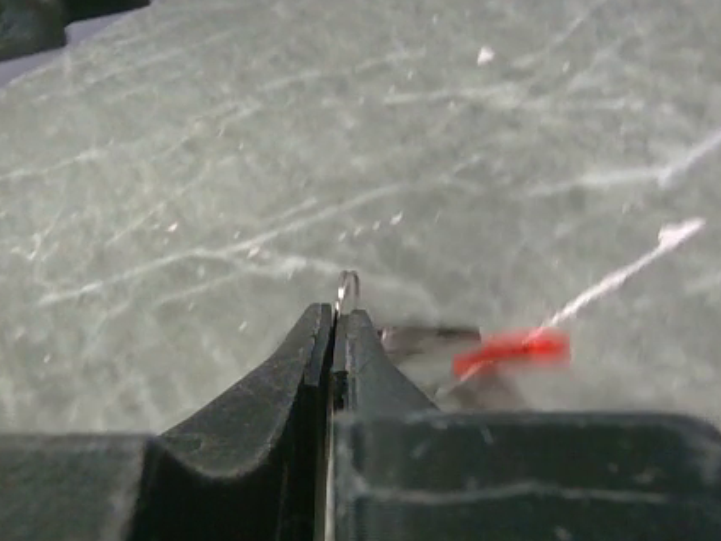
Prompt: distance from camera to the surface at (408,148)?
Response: 15.2 inches

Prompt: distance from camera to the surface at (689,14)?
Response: 15.0 inches

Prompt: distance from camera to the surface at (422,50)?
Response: 17.3 inches

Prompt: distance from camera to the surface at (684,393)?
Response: 10.1 inches

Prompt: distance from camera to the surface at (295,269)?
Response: 14.1 inches

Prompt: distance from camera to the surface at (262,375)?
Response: 4.1 inches

